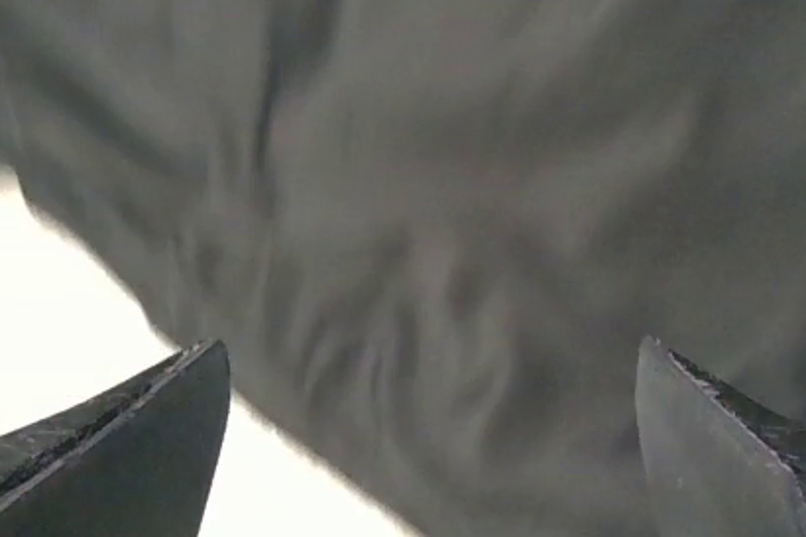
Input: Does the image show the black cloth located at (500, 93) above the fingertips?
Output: yes
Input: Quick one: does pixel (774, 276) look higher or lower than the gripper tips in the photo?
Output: higher
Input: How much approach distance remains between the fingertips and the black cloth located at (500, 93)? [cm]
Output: 12.0
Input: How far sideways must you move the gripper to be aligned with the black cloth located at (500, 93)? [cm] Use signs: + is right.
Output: +1.8
